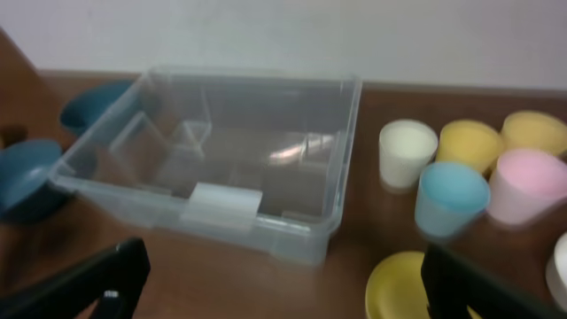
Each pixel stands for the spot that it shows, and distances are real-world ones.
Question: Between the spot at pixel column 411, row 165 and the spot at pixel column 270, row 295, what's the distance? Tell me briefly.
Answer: Best guess: 25.4 centimetres.

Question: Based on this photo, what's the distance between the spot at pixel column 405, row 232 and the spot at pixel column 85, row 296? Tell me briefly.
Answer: About 40.5 centimetres apart.

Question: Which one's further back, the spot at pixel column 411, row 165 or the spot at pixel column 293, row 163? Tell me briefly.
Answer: Probably the spot at pixel column 293, row 163.

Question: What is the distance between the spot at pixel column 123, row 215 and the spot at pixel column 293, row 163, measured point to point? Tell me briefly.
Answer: Somewhere around 28.3 centimetres.

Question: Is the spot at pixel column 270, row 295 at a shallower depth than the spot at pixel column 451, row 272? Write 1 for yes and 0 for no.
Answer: 0

